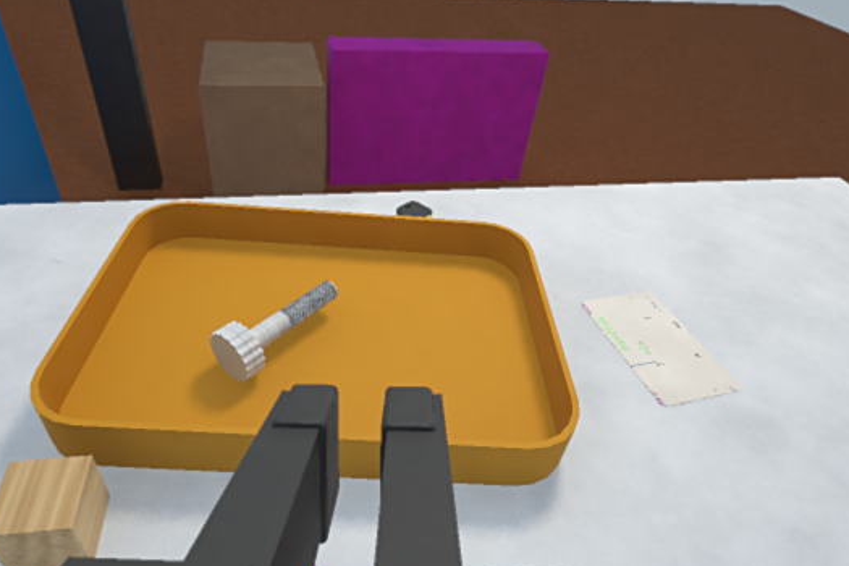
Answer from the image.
how far forward must the claw go to be level with the tray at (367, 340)
Answer in cm. Digits only. -> 19.6
Left or right of the gripper: the card? -> right
How far forward until the jaws are level with the card in cm? Digits only. -> 21.8
Which way should the end effector shift to line up with the cube, left or right? -> left
Looking at the wrist camera feed, what's the up/down separation between the key and the gripper's pointing line in cm? Digits only. Positive means down. -> -2.4
